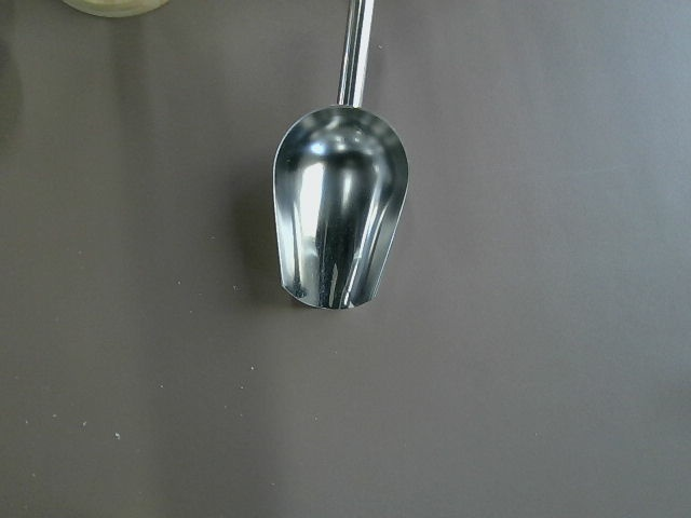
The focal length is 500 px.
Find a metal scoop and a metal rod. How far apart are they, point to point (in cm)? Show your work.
Metal scoop: pixel (341, 162), depth ≈ 37.2 cm
Metal rod: pixel (353, 67), depth ≈ 35.5 cm
Difference in the image plane ≈ 6.5 cm
Depth difference = 37.2 − 35.5 = 1.7 cm
Distance = √(difference in the image plane² + depth difference²) = √(6.5² + 1.7²) = 6.7 cm
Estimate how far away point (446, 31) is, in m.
0.408
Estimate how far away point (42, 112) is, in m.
0.406
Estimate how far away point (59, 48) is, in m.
0.411
